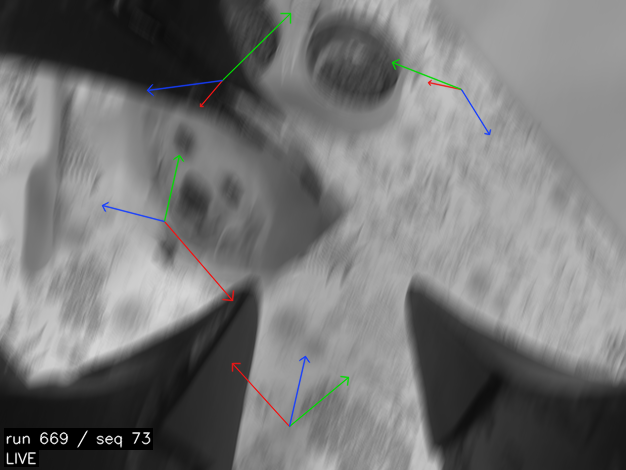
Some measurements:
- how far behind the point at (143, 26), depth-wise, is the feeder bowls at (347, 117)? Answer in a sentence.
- Depth difference is 40.9cm.
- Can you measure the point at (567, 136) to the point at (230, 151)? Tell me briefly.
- Roughly 57.1cm in a straight line.
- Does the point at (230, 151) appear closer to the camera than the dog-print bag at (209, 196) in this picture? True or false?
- True.
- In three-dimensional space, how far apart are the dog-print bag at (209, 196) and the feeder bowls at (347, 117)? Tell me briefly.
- Somewhere around 32.5cm.
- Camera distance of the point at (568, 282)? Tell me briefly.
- 59.3cm from the camera.
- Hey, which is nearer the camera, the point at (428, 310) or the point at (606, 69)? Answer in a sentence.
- The point at (428, 310) is closest.
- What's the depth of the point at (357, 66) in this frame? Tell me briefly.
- Roughly 55.7cm from the viewpoint.
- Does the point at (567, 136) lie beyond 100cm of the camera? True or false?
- False.
